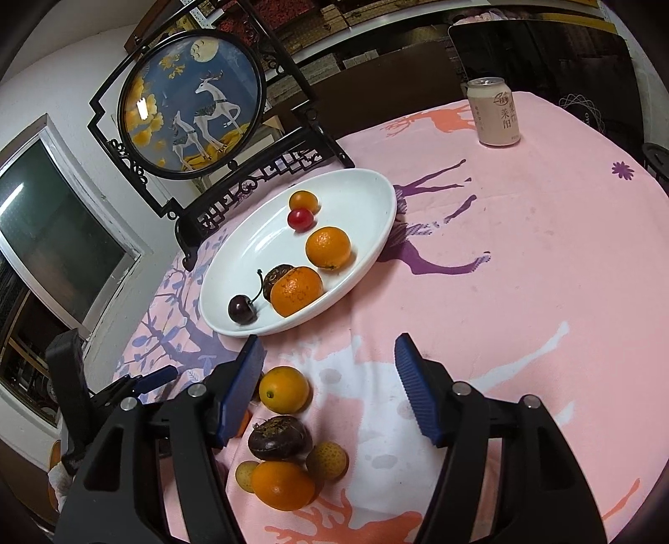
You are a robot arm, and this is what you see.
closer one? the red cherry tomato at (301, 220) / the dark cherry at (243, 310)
Of the red cherry tomato at (301, 220) and the dark cherry at (243, 310), the shallower in depth is the dark cherry.
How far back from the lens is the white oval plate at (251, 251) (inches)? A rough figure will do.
The white oval plate at (251, 251) sits 14 inches from the camera.
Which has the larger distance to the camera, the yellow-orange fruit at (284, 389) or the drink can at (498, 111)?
Given the yellow-orange fruit at (284, 389) and the drink can at (498, 111), the farther one from the lens is the drink can.
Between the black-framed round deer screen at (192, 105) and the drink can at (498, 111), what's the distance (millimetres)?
The real-world distance between the black-framed round deer screen at (192, 105) and the drink can at (498, 111) is approximately 489 millimetres.
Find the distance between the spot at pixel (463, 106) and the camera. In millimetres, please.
The spot at pixel (463, 106) appears at a camera distance of 390 millimetres.
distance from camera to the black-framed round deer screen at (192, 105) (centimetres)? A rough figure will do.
The estimated depth of the black-framed round deer screen at (192, 105) from the camera is 35 centimetres.
